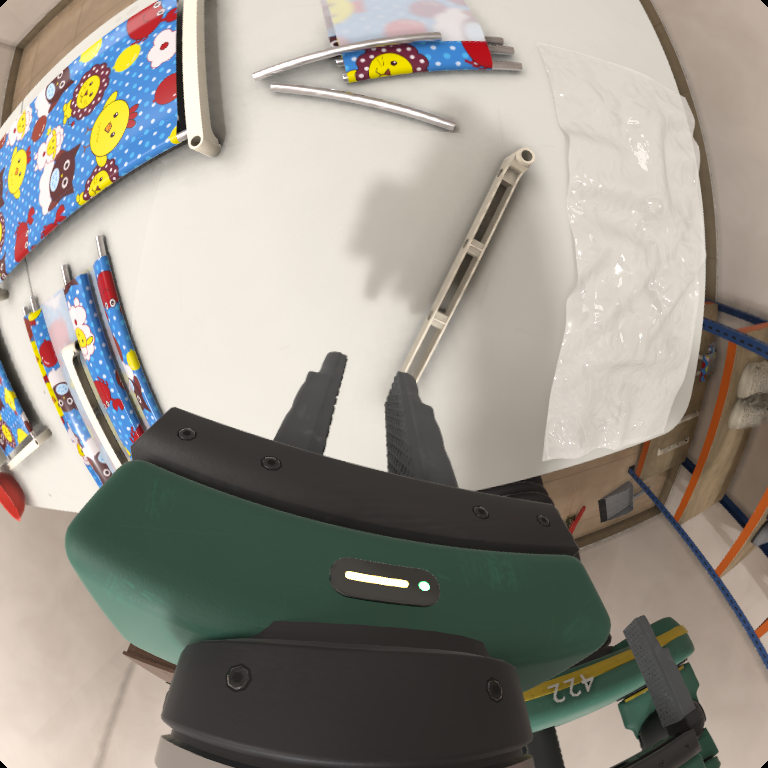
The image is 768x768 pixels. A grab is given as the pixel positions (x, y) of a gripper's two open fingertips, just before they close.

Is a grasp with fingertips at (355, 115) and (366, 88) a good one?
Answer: Yes

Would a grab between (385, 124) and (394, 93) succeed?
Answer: Yes

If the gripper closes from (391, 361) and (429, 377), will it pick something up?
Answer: No

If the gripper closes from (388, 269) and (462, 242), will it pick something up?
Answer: No

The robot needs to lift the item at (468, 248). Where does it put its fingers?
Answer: [[444, 253], [483, 273]]

